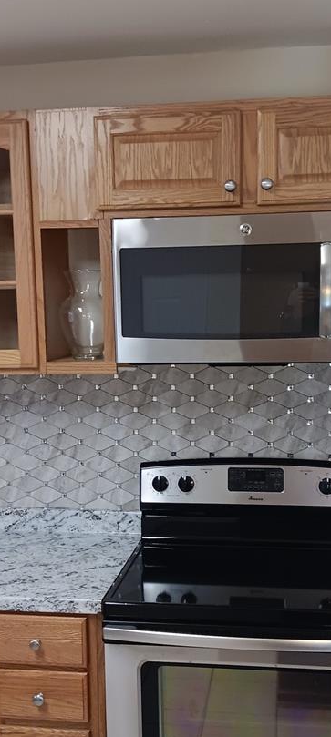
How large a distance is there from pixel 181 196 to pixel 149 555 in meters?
1.03

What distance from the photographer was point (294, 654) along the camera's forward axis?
2.00 m

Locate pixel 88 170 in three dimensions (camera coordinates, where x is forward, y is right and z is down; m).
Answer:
(2.33, -0.21, -0.54)

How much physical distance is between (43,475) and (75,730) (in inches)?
33.1

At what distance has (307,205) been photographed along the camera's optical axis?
225 centimetres

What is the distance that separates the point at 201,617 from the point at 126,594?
21 cm

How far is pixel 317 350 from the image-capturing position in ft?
7.20

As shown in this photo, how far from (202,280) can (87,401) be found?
2.15 ft

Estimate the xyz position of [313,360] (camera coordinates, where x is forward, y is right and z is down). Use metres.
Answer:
(2.20, 0.38, -0.02)

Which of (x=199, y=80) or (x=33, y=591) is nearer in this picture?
(x=33, y=591)

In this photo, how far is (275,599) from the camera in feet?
6.82

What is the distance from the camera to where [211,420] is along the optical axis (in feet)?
8.58

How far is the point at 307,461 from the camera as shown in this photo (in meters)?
2.47

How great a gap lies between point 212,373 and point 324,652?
3.08ft

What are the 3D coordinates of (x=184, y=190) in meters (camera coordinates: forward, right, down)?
(2.29, 0.05, -0.48)

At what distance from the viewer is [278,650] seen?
200 centimetres

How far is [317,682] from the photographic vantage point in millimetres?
2015

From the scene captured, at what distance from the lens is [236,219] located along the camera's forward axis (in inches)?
87.5

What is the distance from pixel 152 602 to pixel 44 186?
117 centimetres
